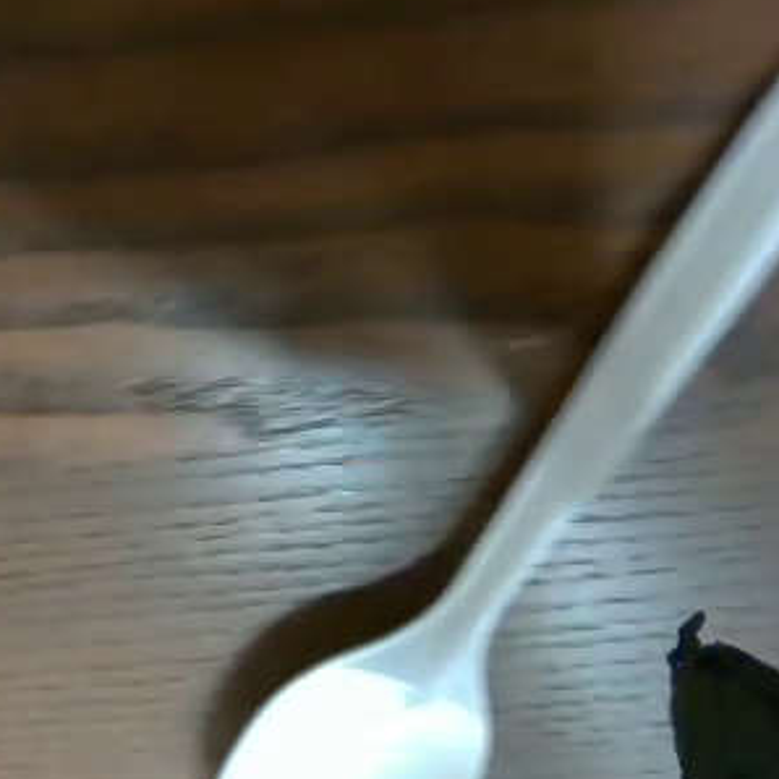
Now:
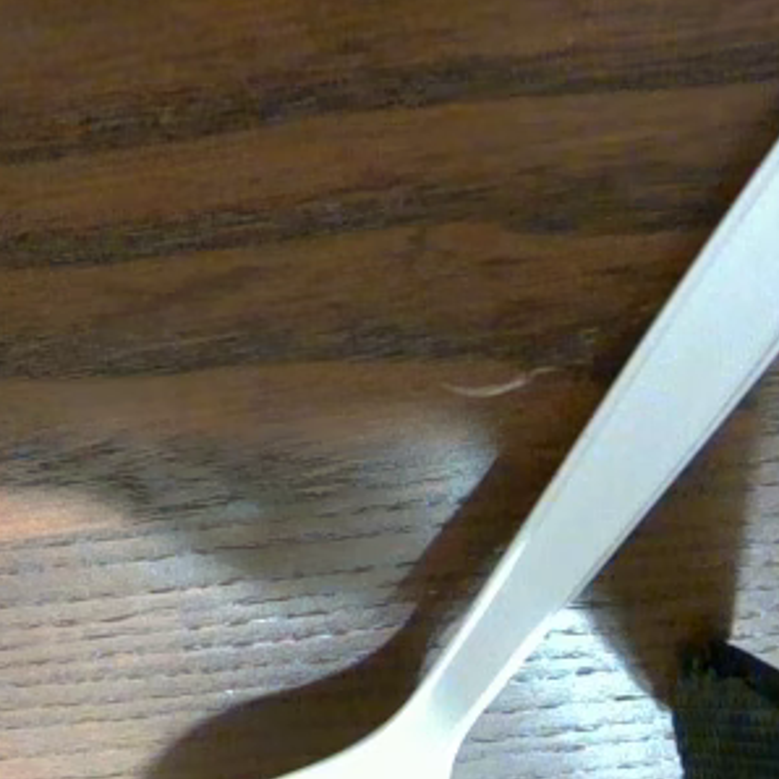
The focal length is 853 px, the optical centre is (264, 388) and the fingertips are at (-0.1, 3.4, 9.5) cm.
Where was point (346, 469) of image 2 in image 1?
[407, 402]
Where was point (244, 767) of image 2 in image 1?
[318, 653]
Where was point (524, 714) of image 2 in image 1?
[541, 615]
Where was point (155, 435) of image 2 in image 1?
[263, 373]
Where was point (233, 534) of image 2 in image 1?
[321, 453]
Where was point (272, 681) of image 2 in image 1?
[345, 578]
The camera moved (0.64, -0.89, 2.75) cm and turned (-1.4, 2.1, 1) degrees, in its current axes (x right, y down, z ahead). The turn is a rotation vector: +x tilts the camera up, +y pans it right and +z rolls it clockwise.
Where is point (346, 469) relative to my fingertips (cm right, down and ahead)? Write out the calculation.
Same point in image 1: (407, 402)
Lens distortion: small
Corrected for the turn = (407, 402) rotated by (1.4, -2.1, -1) degrees = (375, 379)
Disparity in y = 379 − 469 = -90 px
Pixels from centre = 379 − 388 = -9 px
Depth = (focal length × move down − pixels from centre × move ahead) ÷ disparity = (853 × (-0.89) − (-9) × 2.75) ÷ (-90) = (-759.17 − (-24.75)) ÷ (-90) = -734.42 ÷ (-90) = 8.2 cm
Right of the camera = (x − centre x) × depth ÷ focal length = (346 − 264) × 8.2 ÷ 853 = 0.8 cm
Down from the camera = (y − centre y) × depth ÷ focal length = (469 − 388) × 8.2 ÷ 853 = 0.8 cm
From the fingertips = (right, down, depth) − fingertips = (0.8, 0.8, 8.2) − (-0.1, 3.4, 9.5) = (0.9, -2.6, -1.3) cm
Between the fingers? no
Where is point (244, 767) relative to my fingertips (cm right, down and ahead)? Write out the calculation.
Same point in image 1: (318, 653)
Lens distortion: small
Corrected for the turn = (318, 653) rotated by (1.4, -2.1, -1) degrees = (291, 629)
Disparity in y = 629 − 767 = -138 px
Pixels from centre = 629 − 388 = 241 px
Depth = (focal length × move down − pixels from centre × move ahead) ÷ disparity = (853 × (-0.89) − 241 × 2.75) ÷ (-138) = (-759.17 − 662.75) ÷ (-138) = -1421.92 ÷ (-138) = 10.3 cm
Right of the camera = (x − centre x) × depth ÷ focal length = (244 − 264) × 10.3 ÷ 853 = -0.2 cm
Down from the camera = (y − centre y) × depth ÷ focal length = (767 − 388) × 10.3 ÷ 853 = 4.6 cm
From the fingertips = (right, down, depth) − fingertips = (-0.2, 4.6, 10.3) − (-0.1, 3.4, 9.5) = (-0.1, 1.2, 0.8) cm
Between the fingers? maybe
